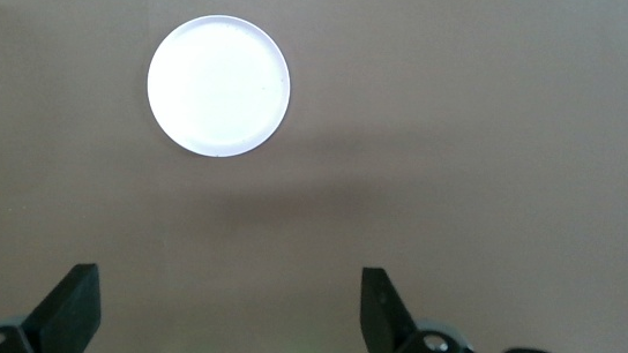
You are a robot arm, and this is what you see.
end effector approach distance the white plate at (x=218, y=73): 0.442 metres
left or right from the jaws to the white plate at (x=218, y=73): left
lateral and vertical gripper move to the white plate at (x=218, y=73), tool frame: left by 0.045 metres; up by 0.064 metres
